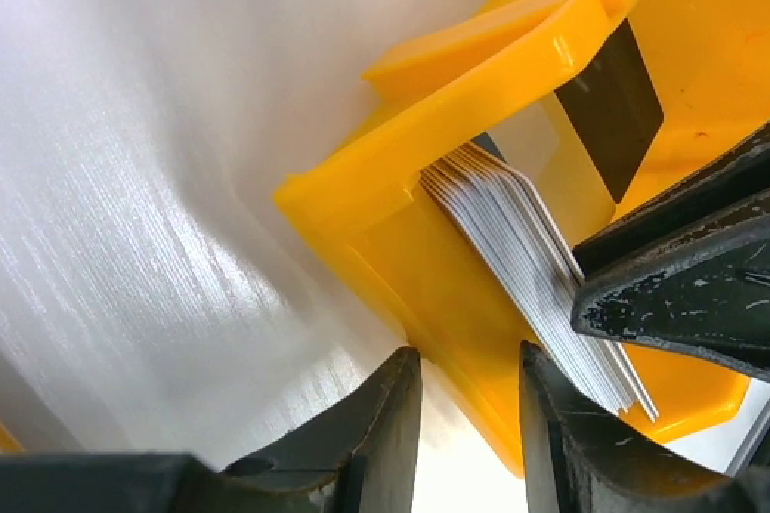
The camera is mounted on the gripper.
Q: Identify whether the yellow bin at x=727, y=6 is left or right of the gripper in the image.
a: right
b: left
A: a
